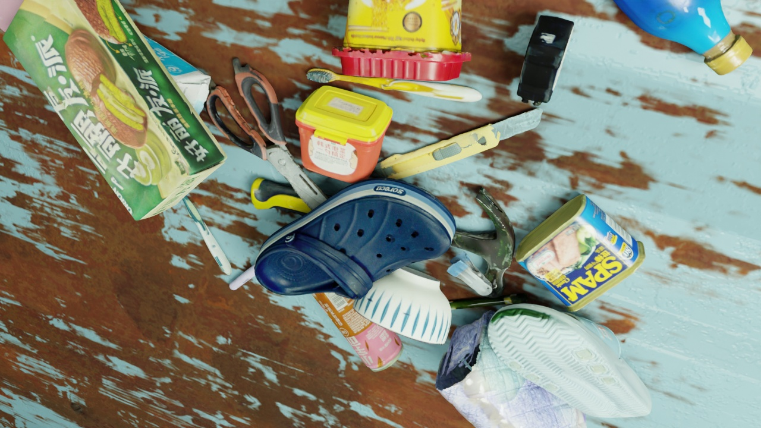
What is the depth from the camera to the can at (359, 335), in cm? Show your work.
Opposite edges: (329, 293), (387, 368)
Real size across the view: about 12.3 cm
Apparent size = sqrt((387 - 329)^2 + (368 - 293)^2) = 95 px
Focal length: about 550 px
Depth = focal length * real size / apparent size = 550 * 12.3 / 95 = 71.2 cm
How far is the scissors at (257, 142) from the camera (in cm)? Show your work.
Opposite edges: (232, 60), (318, 205)
Real size across the view: about 19.4 cm
Apparent size = sqrt((318 - 232)^2 + (205 - 60)^2) = 169 px
Depth = focal length * real size / apparent size = 550 * 19.4 / 169 = 63.1 cm
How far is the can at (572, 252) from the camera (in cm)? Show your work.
Opposite edges: (544, 220), (614, 285)
Real size across the view: about 10.1 cm
Apparent size = sqrt((614 - 544)^2 + (285 - 220)^2) = 96 px
Depth = focal length * real size / apparent size = 550 * 10.1 / 96 = 57.9 cm
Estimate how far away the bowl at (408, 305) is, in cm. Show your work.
Opposite edges: (356, 300), (447, 338)
Real size across the view: about 11.6 cm
Apparent size = sqrt((447 - 356)^2 + (338 - 300)^2) = 99 px
Depth = focal length * real size / apparent size = 550 * 11.6 / 99 = 64.4 cm
